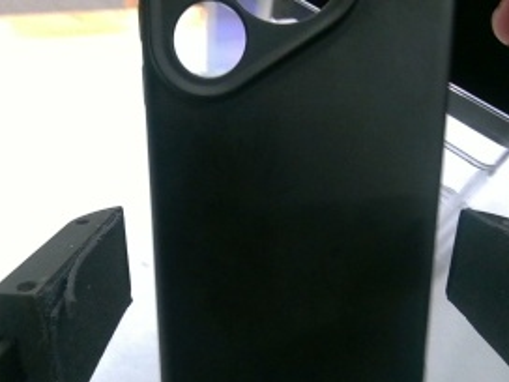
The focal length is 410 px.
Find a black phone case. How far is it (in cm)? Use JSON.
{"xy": [294, 145], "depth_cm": 10.3}
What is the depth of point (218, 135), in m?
0.102
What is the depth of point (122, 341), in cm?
18.5
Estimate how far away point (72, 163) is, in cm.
25.8
